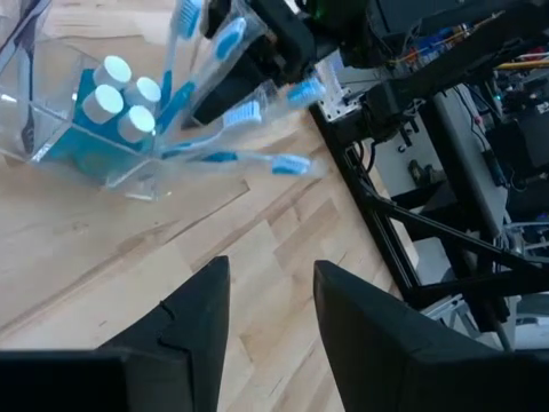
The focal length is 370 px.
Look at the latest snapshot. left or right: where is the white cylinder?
left

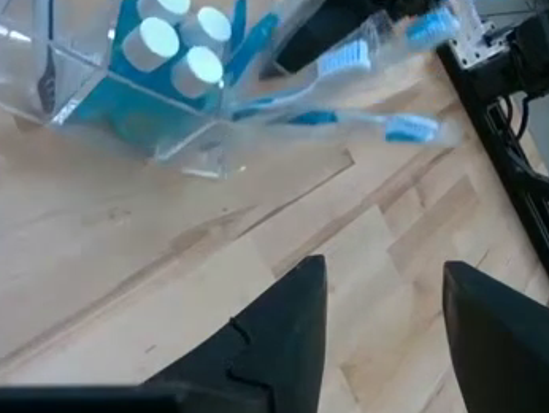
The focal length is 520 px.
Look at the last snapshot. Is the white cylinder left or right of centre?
left

